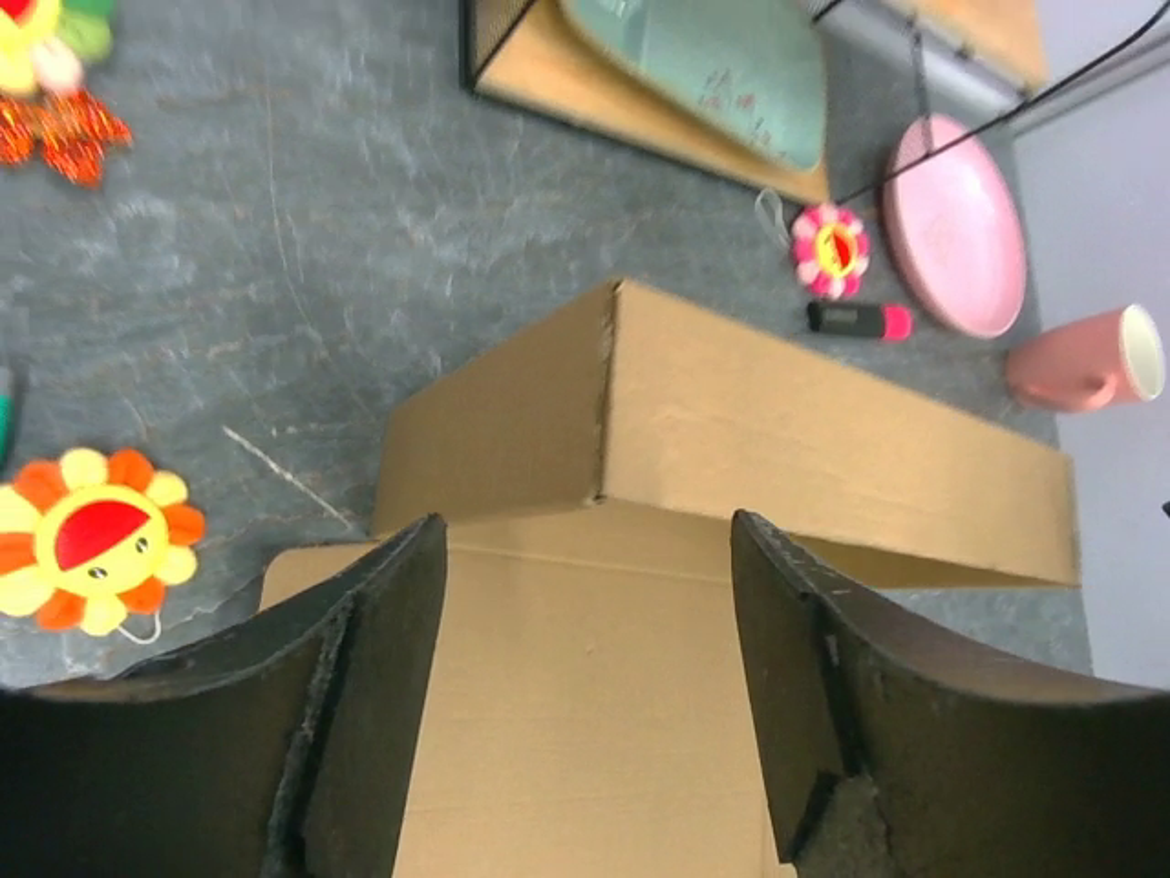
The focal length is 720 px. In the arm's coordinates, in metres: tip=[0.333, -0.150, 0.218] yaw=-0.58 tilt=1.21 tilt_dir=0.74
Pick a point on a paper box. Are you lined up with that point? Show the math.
Paper box: at (587, 458)
Going straight down, the gripper lands at: (338, 582)
Offset right in the picture: about 0.015 m
Offset up in the picture: about 0.022 m
Picture right, in the arm's axes = (cos(yaw), sin(yaw)) = (cos(-0.58), sin(-0.58)) = (0.836, -0.548)
Picture up, in the arm's axes = (-sin(yaw), cos(yaw)) = (0.548, 0.836)
Move = offset right * picture right + offset up * picture up = 0.015 * (0.836, -0.548) + 0.022 * (0.548, 0.836) = (0.025, 0.010) m
New position = tip + move = (0.333, -0.150) + (0.025, 0.010) = (0.358, -0.140) m
Length of the move = sqrt(0.025^2 + 0.010^2) = 0.027 m
Lined up (within 0.02 m)? 0.027 >= 0.02, so no
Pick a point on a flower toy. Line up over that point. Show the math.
Flower toy: at (99, 531)
Going straight down, the gripper lands at: (338, 582)
Offset right in the picture: about -0.089 m
Offset up in the picture: about 0.013 m
Picture right, in the arm's axes = (cos(yaw), sin(yaw)) = (cos(-0.58), sin(-0.58)) = (0.836, -0.548)
Picture up, in the arm's axes = (-sin(yaw), cos(yaw)) = (0.548, 0.836)
Move = offset right * picture right + offset up * picture up = -0.089 * (0.836, -0.548) + 0.013 * (0.548, 0.836) = (-0.067, 0.060) m
New position = tip + move = (0.333, -0.150) + (-0.067, 0.060) = (0.266, -0.090) m
Length of the move = sqrt((-0.067)^2 + 0.060^2) = 0.090 m
Lined up already (within 0.02 m)? 0.090 >= 0.02, so no
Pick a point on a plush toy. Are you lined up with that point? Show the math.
Plush toy: at (50, 37)
Going straight down, the gripper lands at: (338, 582)
Offset right in the picture: about -0.129 m
Offset up in the picture: about 0.194 m
Picture right, in the arm's axes = (cos(yaw), sin(yaw)) = (cos(-0.58), sin(-0.58)) = (0.836, -0.548)
Picture up, in the arm's axes = (-sin(yaw), cos(yaw)) = (0.548, 0.836)
Move = offset right * picture right + offset up * picture up = -0.129 * (0.836, -0.548) + 0.194 * (0.548, 0.836) = (-0.002, 0.233) m
New position = tip + move = (0.333, -0.150) + (-0.002, 0.233) = (0.331, 0.083) m
Length of the move = sqrt((-0.002)^2 + 0.233^2) = 0.233 m
Lined up (within 0.02 m)? 0.233 >= 0.02, so no
